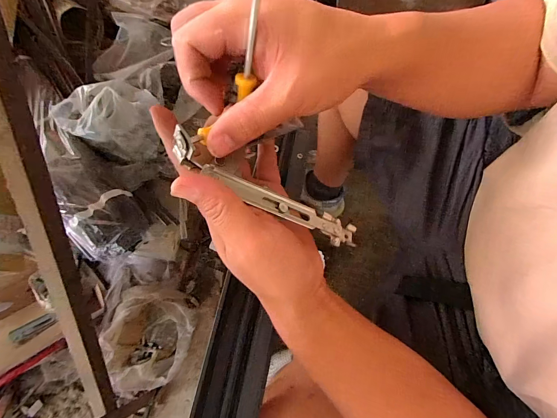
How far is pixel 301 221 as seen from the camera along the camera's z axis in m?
0.226

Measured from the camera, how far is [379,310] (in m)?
0.451

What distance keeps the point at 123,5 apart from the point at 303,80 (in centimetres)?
88.7

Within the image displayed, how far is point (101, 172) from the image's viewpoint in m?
0.601

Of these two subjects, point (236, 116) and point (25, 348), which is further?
point (25, 348)

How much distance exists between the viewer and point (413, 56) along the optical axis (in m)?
0.227

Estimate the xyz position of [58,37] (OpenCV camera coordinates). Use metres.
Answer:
(-0.625, -0.489, 0.821)

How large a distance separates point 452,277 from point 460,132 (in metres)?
0.202

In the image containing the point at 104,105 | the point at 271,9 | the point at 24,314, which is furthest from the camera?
the point at 24,314

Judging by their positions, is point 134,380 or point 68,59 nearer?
point 134,380

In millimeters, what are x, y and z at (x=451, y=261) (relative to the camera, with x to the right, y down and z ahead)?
(239, 73, 398)

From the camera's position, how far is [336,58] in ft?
0.620

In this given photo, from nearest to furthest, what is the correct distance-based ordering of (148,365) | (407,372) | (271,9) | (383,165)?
(271,9), (407,372), (383,165), (148,365)

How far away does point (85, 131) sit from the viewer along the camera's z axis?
2.027 feet

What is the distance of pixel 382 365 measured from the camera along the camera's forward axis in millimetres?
241

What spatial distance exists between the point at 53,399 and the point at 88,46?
0.973 metres

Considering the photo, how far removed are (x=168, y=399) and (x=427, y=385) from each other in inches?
28.50

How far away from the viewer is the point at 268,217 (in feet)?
0.684

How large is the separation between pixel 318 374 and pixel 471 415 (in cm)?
15.2

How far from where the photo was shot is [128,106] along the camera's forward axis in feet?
2.037

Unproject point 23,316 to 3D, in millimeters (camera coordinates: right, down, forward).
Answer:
(-678, 286, 767)

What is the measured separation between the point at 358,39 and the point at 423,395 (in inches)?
11.12

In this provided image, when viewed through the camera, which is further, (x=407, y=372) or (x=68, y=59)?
(x=68, y=59)
